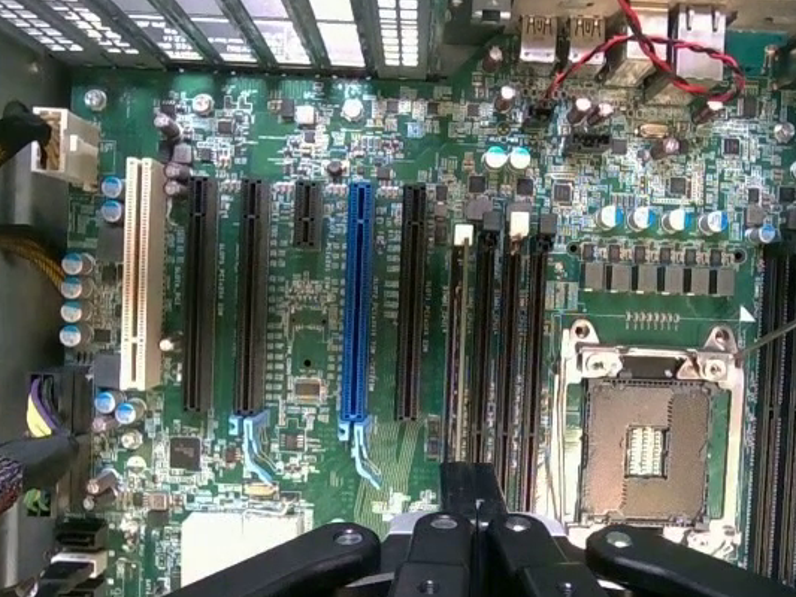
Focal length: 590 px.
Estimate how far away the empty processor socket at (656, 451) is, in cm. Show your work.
Real size ≈ 4.7 cm
Edges: (588, 446), (705, 455)
Size in the image = √((705 − 588)² + (455 − 446)²) = 117 px
Distance from the camera = focal length × real size ÷ size in the image = 590 × 4.7 ÷ 117 = 23.7 cm
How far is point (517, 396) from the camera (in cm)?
23.2
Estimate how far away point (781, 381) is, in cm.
23.4
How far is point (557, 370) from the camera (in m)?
0.232
